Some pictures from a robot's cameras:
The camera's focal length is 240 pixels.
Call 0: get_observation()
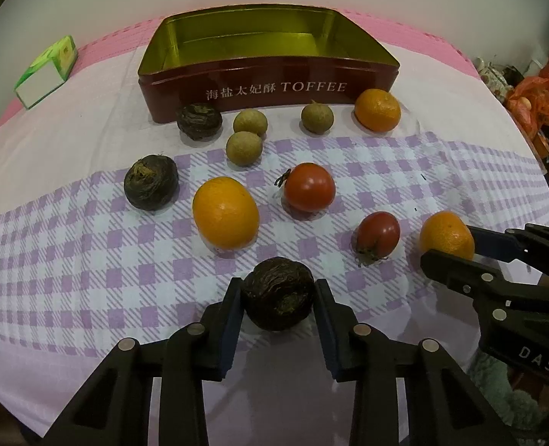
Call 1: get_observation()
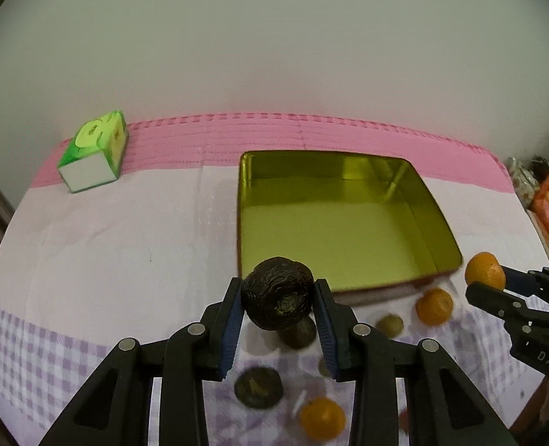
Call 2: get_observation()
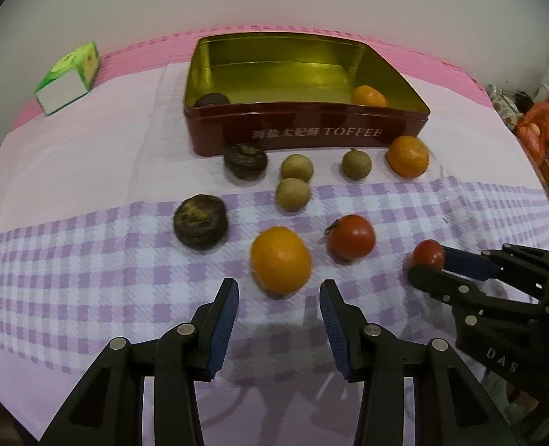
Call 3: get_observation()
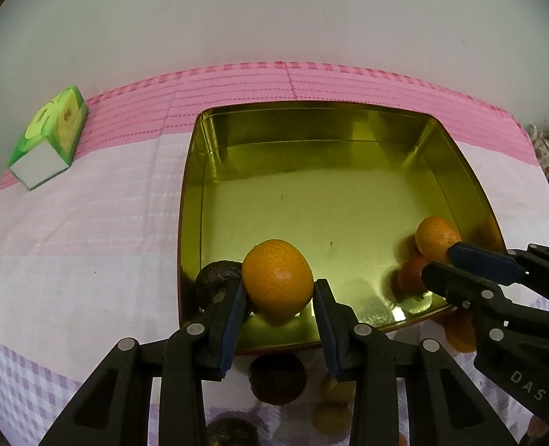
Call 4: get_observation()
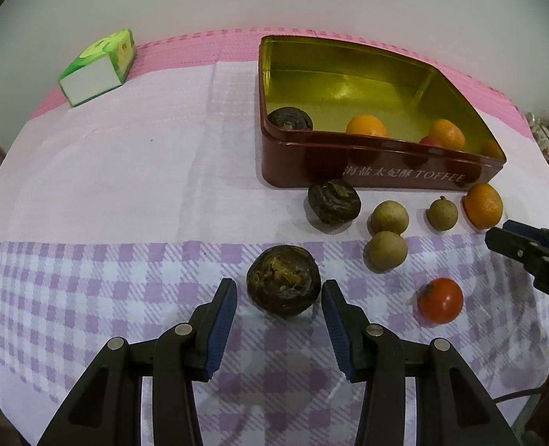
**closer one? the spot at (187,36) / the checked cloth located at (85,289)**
the checked cloth located at (85,289)

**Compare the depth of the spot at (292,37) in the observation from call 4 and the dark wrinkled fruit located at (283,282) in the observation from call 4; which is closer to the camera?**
the dark wrinkled fruit located at (283,282) in the observation from call 4

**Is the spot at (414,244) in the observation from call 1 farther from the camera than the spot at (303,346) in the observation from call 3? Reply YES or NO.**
YES

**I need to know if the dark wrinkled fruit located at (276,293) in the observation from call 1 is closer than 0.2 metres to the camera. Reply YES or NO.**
YES

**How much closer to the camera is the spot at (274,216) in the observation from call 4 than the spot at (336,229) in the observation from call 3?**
0.024 metres

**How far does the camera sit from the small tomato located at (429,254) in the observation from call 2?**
0.138 metres

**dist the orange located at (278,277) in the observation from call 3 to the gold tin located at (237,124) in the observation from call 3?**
0.140 metres

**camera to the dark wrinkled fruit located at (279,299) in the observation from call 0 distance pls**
0.106 metres

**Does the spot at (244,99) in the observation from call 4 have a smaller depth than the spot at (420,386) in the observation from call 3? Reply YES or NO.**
NO

